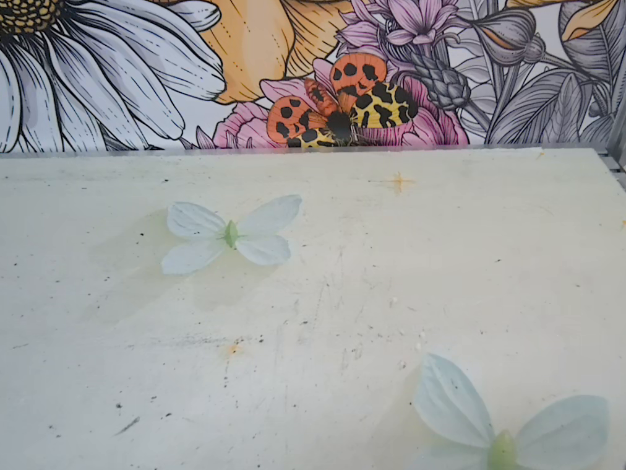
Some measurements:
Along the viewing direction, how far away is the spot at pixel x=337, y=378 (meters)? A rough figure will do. The depth is 0.23 m.
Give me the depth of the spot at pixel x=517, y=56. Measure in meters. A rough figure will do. The spot at pixel x=517, y=56 sits about 0.38 m away.
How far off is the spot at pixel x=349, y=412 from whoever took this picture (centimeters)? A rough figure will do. I'd estimate 21 cm.
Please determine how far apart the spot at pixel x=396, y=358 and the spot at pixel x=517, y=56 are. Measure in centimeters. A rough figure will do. Roughly 31 cm.
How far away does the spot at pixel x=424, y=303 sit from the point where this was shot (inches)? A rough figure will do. Roughly 10 in from the viewpoint.
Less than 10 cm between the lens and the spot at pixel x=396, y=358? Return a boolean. False
